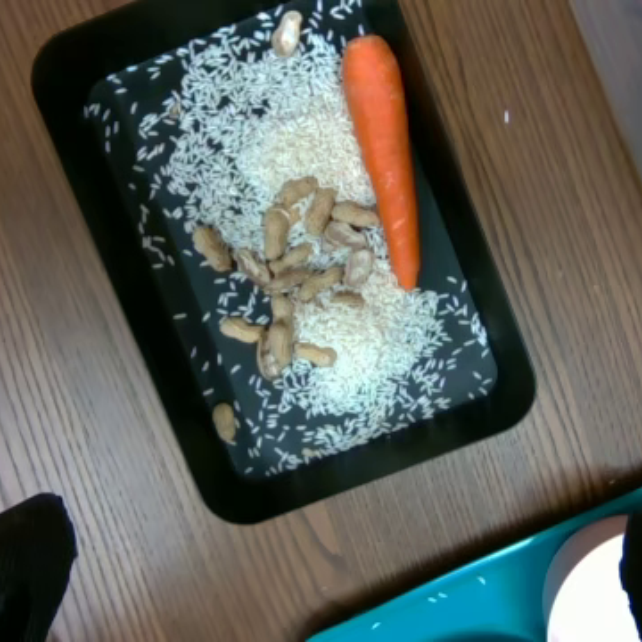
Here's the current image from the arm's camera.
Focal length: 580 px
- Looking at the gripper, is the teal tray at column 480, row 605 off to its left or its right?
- right
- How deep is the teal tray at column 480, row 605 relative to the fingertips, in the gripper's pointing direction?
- 0.17 m
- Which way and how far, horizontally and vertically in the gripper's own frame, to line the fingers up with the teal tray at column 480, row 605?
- right 0.08 m; down 0.23 m
